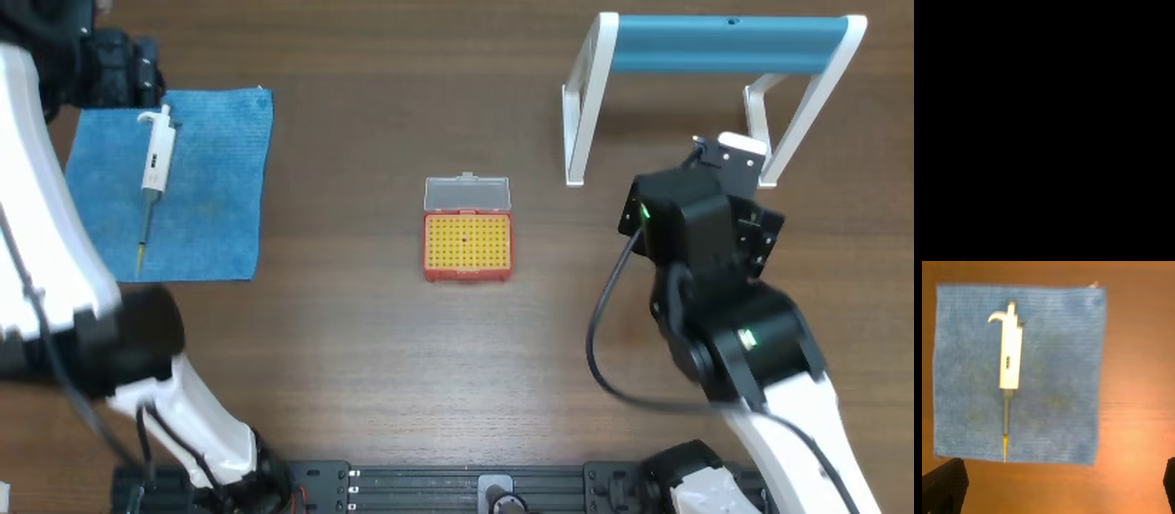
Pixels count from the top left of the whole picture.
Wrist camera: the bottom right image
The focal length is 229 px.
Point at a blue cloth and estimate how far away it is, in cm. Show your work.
Location: (1058, 366)
Opposite edges: (1015, 462), (1021, 287)
Apparent span = √((1021 - 1015)² + (462 - 287)²) = 175 px
True span ≈ 30.6 cm
Depth = focal length × true span / apparent span = 229 × 30.6 / 175 = 40.0 cm
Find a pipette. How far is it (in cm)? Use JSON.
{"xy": [1009, 360], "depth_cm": 37.5}
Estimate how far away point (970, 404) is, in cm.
40.2
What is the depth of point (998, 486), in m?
0.41
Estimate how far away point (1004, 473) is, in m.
0.41
